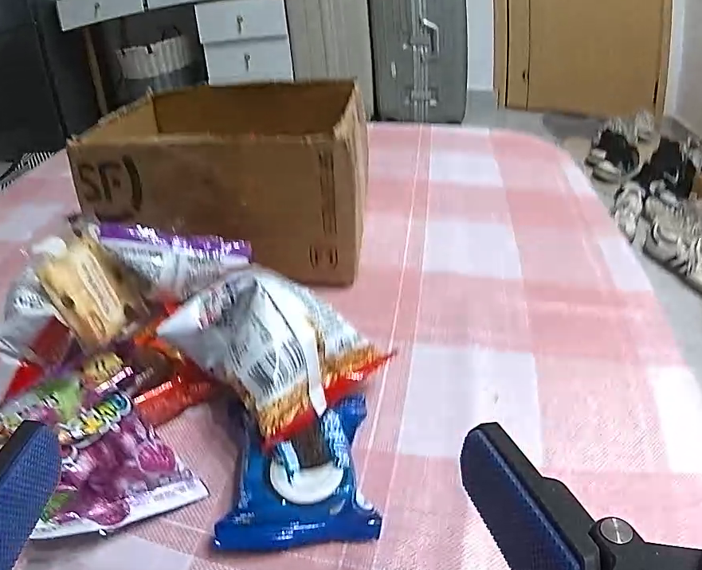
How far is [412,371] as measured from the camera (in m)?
0.30

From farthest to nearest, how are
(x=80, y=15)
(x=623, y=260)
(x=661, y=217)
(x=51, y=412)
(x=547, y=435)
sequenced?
(x=80, y=15)
(x=661, y=217)
(x=623, y=260)
(x=547, y=435)
(x=51, y=412)

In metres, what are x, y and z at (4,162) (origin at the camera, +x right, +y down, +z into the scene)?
(-1.975, -0.737, 2.250)

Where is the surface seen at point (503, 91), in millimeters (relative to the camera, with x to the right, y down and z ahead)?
(882, -1055, 2474)

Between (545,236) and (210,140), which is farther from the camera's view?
(545,236)

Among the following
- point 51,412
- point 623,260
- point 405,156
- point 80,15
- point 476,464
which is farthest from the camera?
point 80,15

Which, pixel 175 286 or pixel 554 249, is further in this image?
pixel 554 249

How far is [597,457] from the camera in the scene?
0.24 metres

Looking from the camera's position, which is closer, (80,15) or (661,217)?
(661,217)

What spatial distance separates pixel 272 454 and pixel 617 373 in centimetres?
23.3

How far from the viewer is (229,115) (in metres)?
0.47

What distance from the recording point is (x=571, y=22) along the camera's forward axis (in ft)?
7.14

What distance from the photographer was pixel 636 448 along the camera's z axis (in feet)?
0.81

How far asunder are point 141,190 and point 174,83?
6.785ft

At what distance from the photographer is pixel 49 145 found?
86.50 inches

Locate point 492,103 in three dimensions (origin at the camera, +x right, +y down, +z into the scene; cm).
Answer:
(81.9, -99.0, 251.7)

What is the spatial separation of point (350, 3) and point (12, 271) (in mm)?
1823

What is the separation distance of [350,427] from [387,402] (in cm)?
4.2

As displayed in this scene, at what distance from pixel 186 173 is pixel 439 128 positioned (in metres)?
0.44

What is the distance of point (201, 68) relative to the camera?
85.19 inches

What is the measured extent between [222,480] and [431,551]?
11.5 cm

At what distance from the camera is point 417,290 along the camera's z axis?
371mm

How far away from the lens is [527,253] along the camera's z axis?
1.345ft
